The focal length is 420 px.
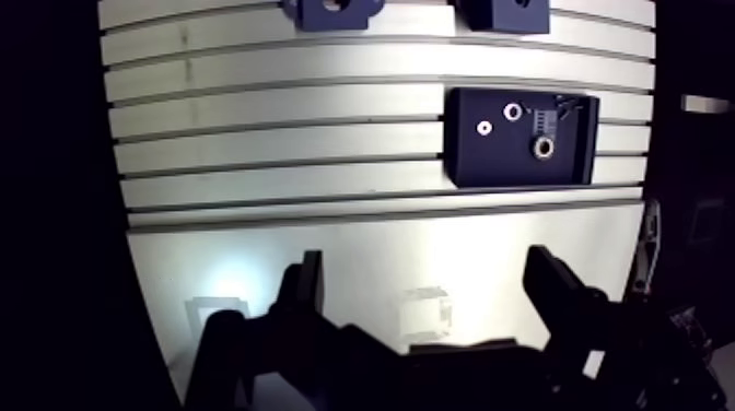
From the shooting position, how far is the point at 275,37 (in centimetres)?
46.8

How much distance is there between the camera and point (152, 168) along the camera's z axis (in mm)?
513

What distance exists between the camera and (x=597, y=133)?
1.744 feet

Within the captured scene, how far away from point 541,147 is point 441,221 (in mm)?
174

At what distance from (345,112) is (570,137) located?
315mm

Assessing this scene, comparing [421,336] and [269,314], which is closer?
[269,314]

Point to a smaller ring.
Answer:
[483,127]

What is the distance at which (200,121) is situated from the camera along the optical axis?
49.7 centimetres

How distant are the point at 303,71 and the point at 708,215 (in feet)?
7.78

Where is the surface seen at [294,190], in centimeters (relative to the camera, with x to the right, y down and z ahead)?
(-7.3, -2.4, 53.7)

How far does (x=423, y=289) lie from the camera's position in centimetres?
59.0

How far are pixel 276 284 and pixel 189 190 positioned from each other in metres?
0.17

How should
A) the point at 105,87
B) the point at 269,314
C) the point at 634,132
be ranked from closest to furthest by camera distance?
1. the point at 269,314
2. the point at 105,87
3. the point at 634,132

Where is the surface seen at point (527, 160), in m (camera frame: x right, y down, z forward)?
(0.239, -0.067, 0.533)

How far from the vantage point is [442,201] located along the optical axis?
0.56 m

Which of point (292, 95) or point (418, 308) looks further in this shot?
point (418, 308)

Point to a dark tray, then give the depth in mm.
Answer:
(465,164), 529 mm

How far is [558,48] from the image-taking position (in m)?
0.49

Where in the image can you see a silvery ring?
[511, 113]

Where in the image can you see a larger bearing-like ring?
(545, 148)

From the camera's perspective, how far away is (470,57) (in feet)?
1.60
